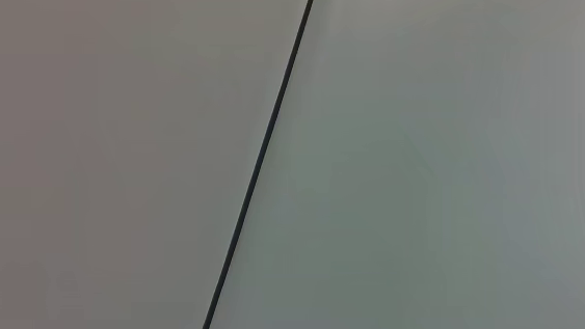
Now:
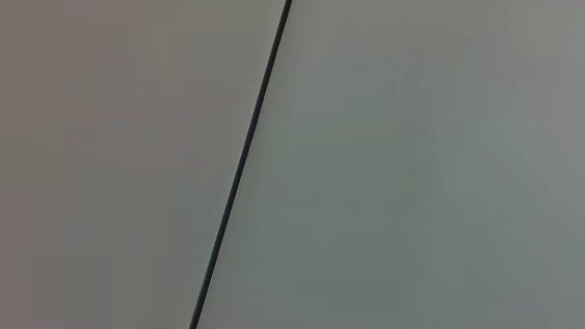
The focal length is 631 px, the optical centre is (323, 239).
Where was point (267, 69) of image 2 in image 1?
[256, 178]
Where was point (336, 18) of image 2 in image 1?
[323, 130]
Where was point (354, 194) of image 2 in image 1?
[341, 303]
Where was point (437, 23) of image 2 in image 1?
[421, 136]
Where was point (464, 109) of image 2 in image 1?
[449, 219]
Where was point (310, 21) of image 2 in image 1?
[298, 133]
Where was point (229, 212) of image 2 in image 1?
[214, 322]
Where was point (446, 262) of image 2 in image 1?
out of view
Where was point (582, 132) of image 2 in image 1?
[564, 243]
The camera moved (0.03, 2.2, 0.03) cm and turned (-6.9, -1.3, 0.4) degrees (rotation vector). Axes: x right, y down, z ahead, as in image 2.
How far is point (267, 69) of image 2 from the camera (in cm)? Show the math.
In image 1: (256, 178)
Lens distortion: small
Corrected for the turn = (256, 178) rotated by (6.9, 1.3, -0.4) degrees = (269, 101)
Disparity in y = 101 − 69 = 32 px
Pixels from centre = 101 − 239 = -138 px
Depth = (focal length × move down − pixels from centre × move ahead) ÷ disparity = (631 × 2.2 − (-138) × 0.03) ÷ 32 = (1388.2 − (-4.14)) ÷ 32 = 1392.34 ÷ 32 = 43.5 cm
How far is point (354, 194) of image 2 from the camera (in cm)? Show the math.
In image 1: (341, 303)
Lens distortion: small
Corrected for the turn = (341, 303) rotated by (6.9, 1.3, -0.4) degrees = (355, 227)
Disparity in y = 227 − 194 = 33 px
Pixels from centre = 227 − 239 = -12 px
Depth = (focal length × move down − pixels from centre × move ahead) ÷ disparity = (631 × 2.2 − (-12) × 0.03) ÷ 33 = (1388.2 − (-0.36)) ÷ 33 = 1388.56 ÷ 33 = 42.1 cm
